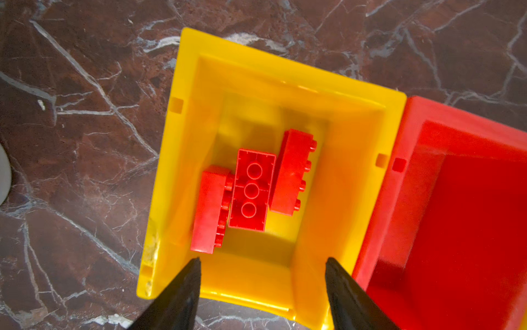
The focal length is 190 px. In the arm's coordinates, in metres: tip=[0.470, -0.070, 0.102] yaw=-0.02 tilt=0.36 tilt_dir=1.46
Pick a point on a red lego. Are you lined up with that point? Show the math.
Red lego: pixel (299, 143)
Spot straight below the gripper: (257, 219)
Error right in the picture ≈ 0.032 m
Error up in the picture ≈ 0.060 m
Picture right, in the arm's axes = (cos(yaw), sin(yaw)) = (cos(-0.02), sin(-0.02)) = (1.000, -0.020)
Picture up, in the arm's axes = (-sin(yaw), cos(yaw)) = (0.020, 1.000)
Move = error right × picture right + error up × picture up = 0.032 × (1.000, -0.020) + 0.060 × (0.020, 1.000) = (0.033, 0.059) m
New position = tip + move = (0.470, -0.070) + (0.033, 0.059) = (0.503, -0.011) m
Length of the move = √(0.033² + 0.059²) = 0.068 m
Lined up (within 0.02 m)? 0.068 ≥ 0.02, so no
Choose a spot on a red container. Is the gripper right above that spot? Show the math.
Red container: pixel (442, 265)
Spot straight below the gripper: (257, 219)
Error right in the picture ≈ 0.159 m
Error up in the picture ≈ -0.038 m
Picture right, in the arm's axes = (cos(yaw), sin(yaw)) = (cos(-0.02), sin(-0.02)) = (1.000, -0.020)
Picture up, in the arm's axes = (-sin(yaw), cos(yaw)) = (0.020, 1.000)
Move = error right × picture right + error up × picture up = 0.159 × (1.000, -0.020) + (-0.038) × (0.020, 1.000) = (0.158, -0.041) m
New position = tip + move = (0.470, -0.070) + (0.158, -0.041) = (0.628, -0.111) m
Length of the move = √(0.158² + (-0.041)²) = 0.163 m
Lined up (within 0.02 m)? 0.163 ≥ 0.02, so no
